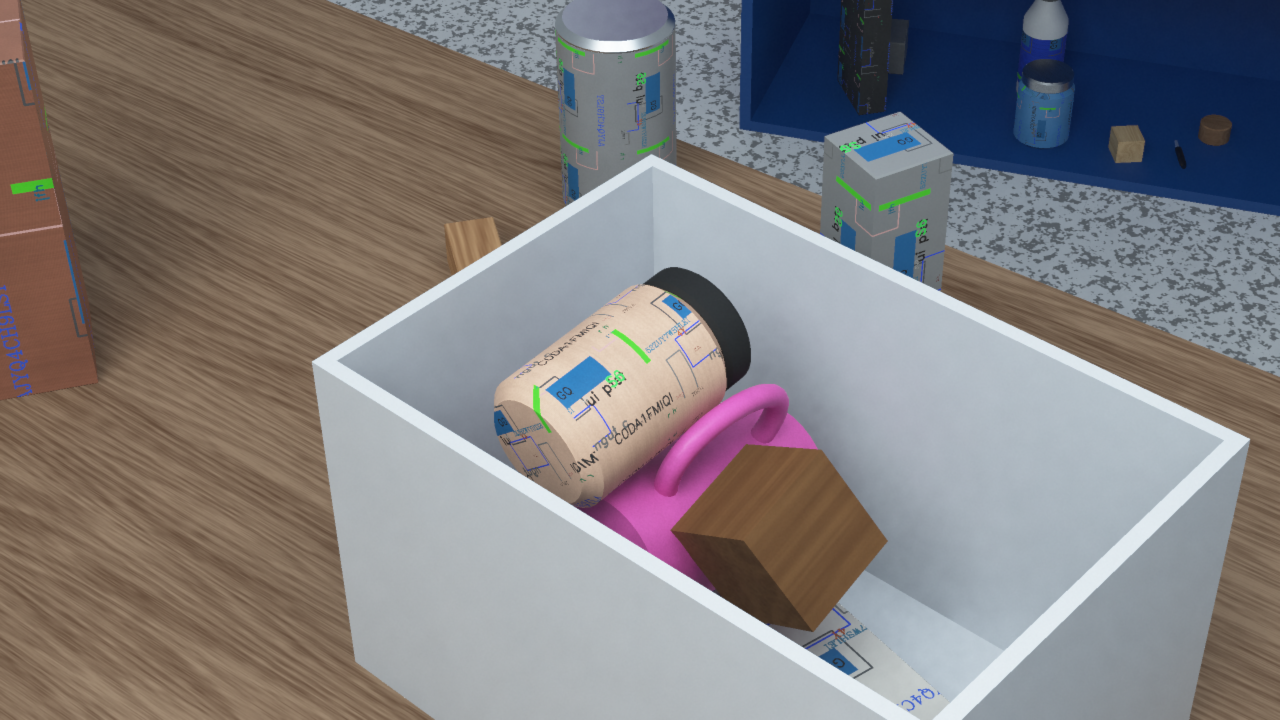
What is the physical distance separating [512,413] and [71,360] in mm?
360

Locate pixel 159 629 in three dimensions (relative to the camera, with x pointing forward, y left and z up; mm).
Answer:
(939, 218, -122)

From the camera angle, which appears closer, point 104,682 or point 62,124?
point 104,682

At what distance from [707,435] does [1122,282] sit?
1605 mm

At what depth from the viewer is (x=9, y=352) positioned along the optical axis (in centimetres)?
105.3

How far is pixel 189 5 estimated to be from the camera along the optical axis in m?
1.401

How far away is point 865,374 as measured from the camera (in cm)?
89.1

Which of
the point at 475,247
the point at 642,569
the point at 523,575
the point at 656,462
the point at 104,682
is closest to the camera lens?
the point at 642,569

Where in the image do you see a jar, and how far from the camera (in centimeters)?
[621, 386], 79.5 centimeters

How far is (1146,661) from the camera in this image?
787 mm

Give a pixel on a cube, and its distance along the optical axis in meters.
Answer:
(780,535), 0.792 meters

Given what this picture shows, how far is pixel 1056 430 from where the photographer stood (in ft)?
2.716

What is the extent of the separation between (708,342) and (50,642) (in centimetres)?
34.2

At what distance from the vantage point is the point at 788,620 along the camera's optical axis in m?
0.809

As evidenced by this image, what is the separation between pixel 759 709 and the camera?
71.3cm

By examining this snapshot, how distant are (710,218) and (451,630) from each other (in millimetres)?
215

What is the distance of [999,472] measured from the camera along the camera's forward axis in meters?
0.863

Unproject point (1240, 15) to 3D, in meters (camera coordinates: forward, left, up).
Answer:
(2.613, -0.758, 0.435)

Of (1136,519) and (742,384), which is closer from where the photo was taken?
(1136,519)
